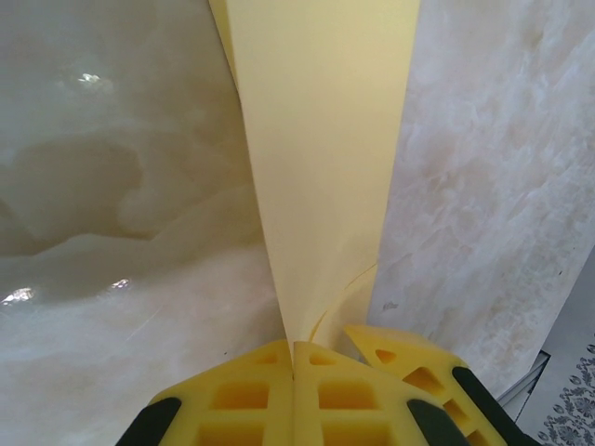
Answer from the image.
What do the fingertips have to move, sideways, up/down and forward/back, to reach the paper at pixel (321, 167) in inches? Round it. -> The hand-frame displacement from the fingertips to the paper at pixel (321, 167) is 0 inches right, 1 inch up and 2 inches forward.
